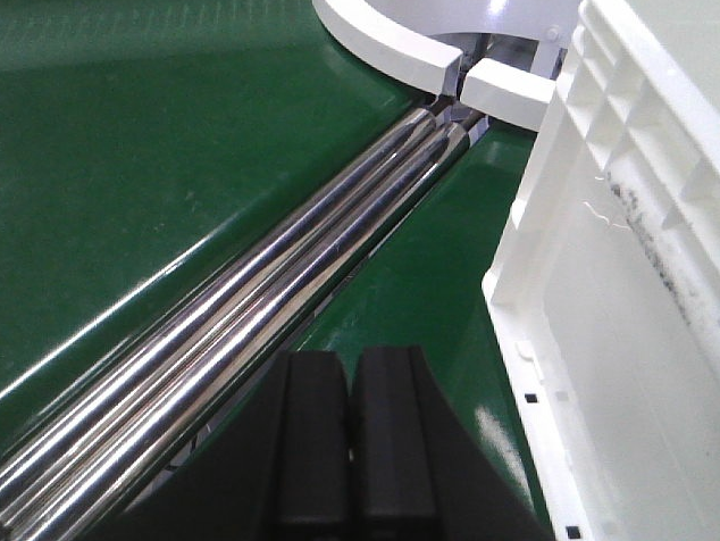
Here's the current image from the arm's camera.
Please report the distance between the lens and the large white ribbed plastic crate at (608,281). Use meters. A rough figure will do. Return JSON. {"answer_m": 0.27}
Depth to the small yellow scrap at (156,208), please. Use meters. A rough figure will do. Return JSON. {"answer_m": null}
